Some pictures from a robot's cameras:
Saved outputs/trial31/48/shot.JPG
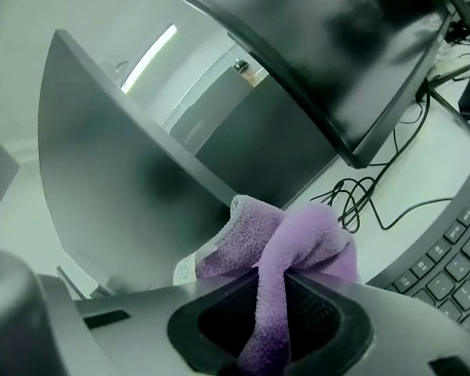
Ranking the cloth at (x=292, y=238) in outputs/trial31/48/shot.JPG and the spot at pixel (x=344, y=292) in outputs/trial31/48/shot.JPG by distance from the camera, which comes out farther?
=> the cloth at (x=292, y=238) in outputs/trial31/48/shot.JPG
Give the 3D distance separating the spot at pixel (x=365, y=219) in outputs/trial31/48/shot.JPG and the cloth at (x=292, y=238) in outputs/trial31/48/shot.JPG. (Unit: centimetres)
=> 14.3 cm
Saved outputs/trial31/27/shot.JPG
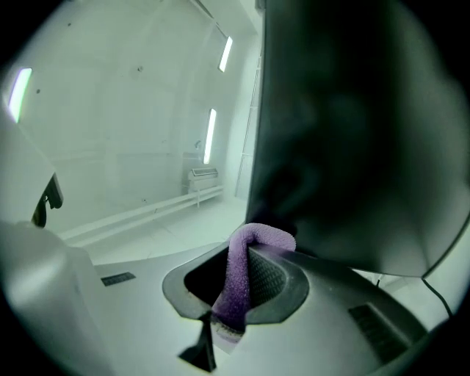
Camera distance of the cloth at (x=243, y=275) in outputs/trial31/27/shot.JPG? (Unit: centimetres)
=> 8.2 cm
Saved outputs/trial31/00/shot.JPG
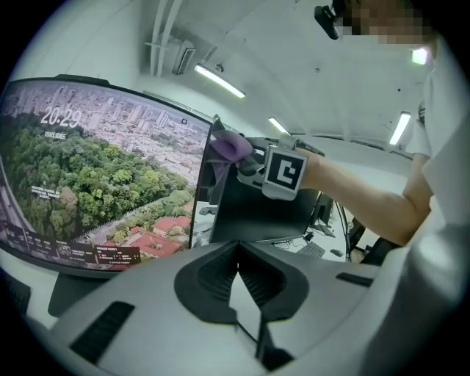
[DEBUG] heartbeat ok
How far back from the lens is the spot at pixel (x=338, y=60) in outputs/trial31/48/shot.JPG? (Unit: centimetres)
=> 7.5 cm
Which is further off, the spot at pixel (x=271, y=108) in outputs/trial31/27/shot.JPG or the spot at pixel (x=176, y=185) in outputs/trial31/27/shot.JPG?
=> the spot at pixel (x=176, y=185) in outputs/trial31/27/shot.JPG
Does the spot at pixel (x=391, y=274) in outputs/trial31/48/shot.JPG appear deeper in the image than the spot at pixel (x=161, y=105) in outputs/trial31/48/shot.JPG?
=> no
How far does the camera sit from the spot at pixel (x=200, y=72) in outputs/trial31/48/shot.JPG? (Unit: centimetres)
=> 237.1 cm
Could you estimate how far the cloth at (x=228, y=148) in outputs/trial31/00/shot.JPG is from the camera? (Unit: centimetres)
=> 22.1 cm
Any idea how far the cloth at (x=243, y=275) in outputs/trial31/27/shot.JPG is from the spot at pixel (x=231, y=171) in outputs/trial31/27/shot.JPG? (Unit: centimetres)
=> 297.2 cm
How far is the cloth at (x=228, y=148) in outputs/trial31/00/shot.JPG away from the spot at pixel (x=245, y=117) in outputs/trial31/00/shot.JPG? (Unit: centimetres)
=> 352.3 cm
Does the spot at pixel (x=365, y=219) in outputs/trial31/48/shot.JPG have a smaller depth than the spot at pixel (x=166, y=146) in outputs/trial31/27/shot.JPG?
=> yes
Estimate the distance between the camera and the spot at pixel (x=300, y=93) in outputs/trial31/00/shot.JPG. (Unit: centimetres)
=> 212.0 cm
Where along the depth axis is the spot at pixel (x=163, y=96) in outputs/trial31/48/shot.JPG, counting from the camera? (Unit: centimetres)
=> 256.3 cm
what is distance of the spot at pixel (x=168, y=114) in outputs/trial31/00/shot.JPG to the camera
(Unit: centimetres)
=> 15.0 cm
